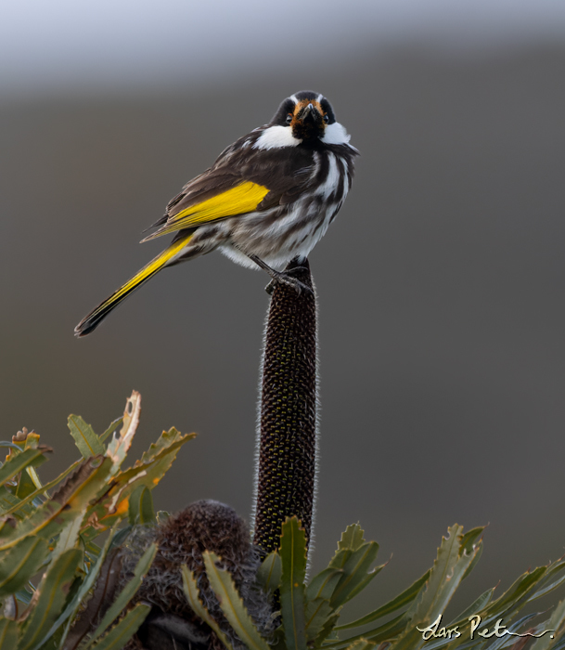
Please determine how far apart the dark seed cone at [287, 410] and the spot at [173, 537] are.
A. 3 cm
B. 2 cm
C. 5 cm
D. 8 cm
D

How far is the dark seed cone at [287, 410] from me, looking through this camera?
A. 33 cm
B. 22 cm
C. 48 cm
C

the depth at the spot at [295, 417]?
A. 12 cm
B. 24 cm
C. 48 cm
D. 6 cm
C

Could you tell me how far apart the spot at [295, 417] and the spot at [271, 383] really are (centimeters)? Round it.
2 cm

